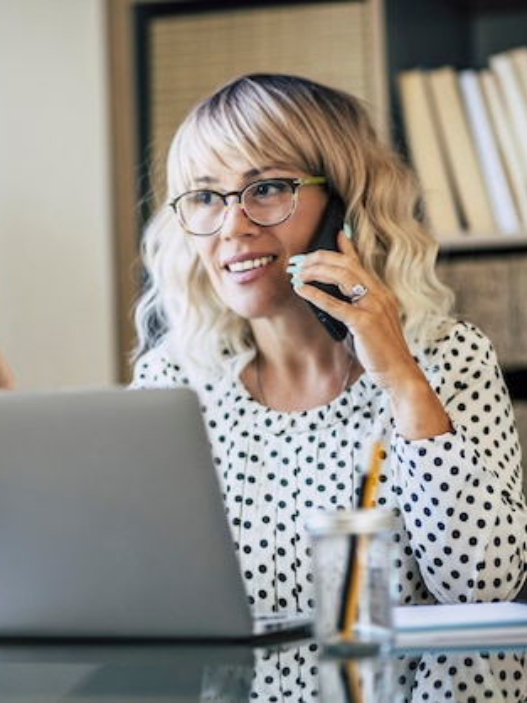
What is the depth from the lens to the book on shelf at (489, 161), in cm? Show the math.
Edge pixels: (465, 69), (511, 233)
True size parallel to the image plane ~ 29.6 cm
Apparent size = sqrt((511 - 465)**2 + (233 - 69)**2) = 170 px
Focal length ~ 1400 px
Depth = focal length * true size / apparent size = 1400 * 29.6 / 170 = 243.8 cm
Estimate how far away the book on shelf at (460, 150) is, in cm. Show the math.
Edge pixels: (438, 68), (483, 233)
True size parallel to the image plane ~ 29.9 cm
Apparent size = sqrt((483 - 438)**2 + (233 - 68)**2) = 171 px
Depth = focal length * true size / apparent size = 1400 * 29.9 / 171 = 244.8 cm
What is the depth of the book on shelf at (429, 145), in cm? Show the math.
Edge pixels: (405, 71), (447, 237)
True size parallel to the image plane ~ 30.1 cm
Apparent size = sqrt((447 - 405)**2 + (237 - 71)**2) = 171 px
Depth = focal length * true size / apparent size = 1400 * 30.1 / 171 = 246.4 cm
